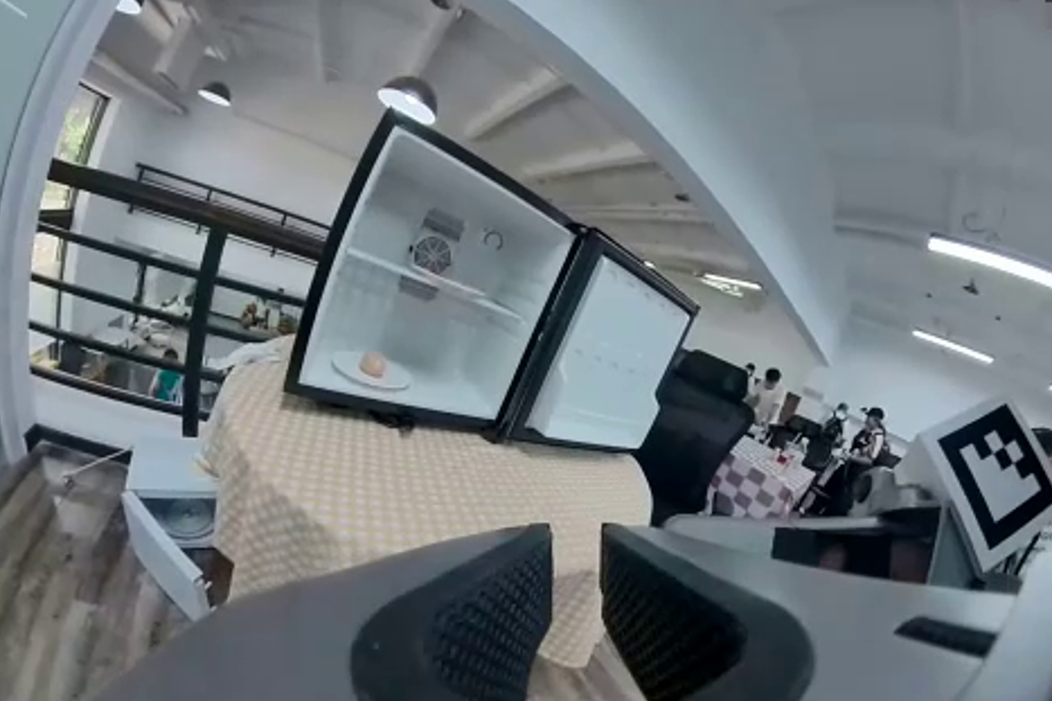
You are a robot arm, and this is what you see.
### Before I do anything, I need to know how wide the fridge is. A rough figure will do.
47 centimetres

### Report the depth value at the fridge. A rough figure will do.
67 centimetres

